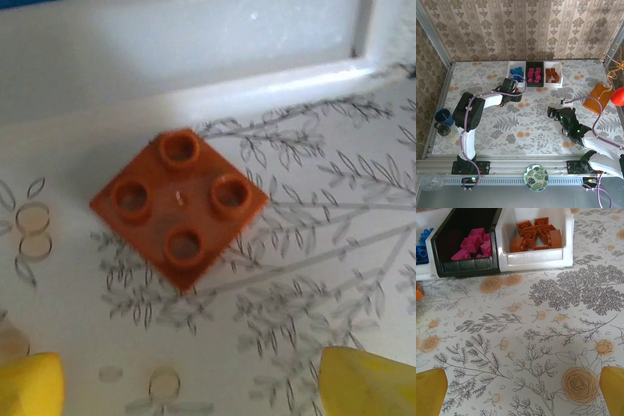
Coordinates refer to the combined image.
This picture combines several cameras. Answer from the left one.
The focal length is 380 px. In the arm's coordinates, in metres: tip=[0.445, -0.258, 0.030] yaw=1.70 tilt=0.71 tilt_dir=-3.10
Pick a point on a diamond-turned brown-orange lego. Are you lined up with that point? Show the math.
Diamond-turned brown-orange lego: pixel (179, 206)
Going straight down, the gripper lands at: (188, 366)
Error right in the picture ≈ -0.003 m
Error up in the picture ≈ 0.037 m
Picture right, in the arm's axes = (cos(yaw), sin(yaw)) = (cos(1.70), sin(1.70)) = (-0.129, 0.992)
Picture up, in the arm's axes = (-sin(yaw), cos(yaw)) = (-0.992, -0.129)
Move = error right × picture right + error up × picture up = -0.003 × (-0.129, 0.992) + 0.037 × (-0.992, -0.129) = (-0.036, -0.008) m
Goal = tip + move = (0.445, -0.258) + (-0.036, -0.008) = (0.409, -0.266) m
Distance to move = √((-0.036)² + (-0.008)²) = 0.037 m
Lined up (within 0.02 m)? 0.037 ≥ 0.02, so no
